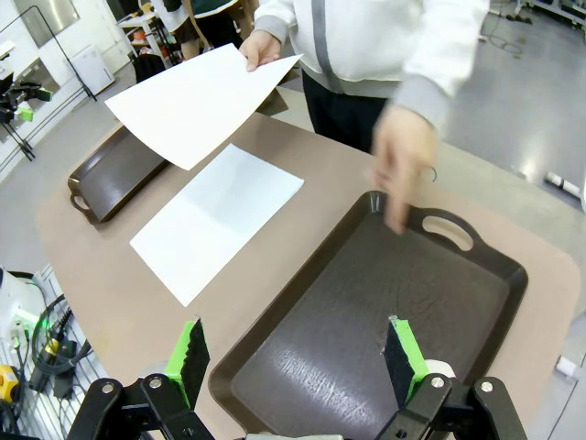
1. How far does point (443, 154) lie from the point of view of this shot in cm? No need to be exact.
174
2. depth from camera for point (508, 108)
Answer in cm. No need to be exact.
185
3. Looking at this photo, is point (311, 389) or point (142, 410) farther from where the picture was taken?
point (311, 389)
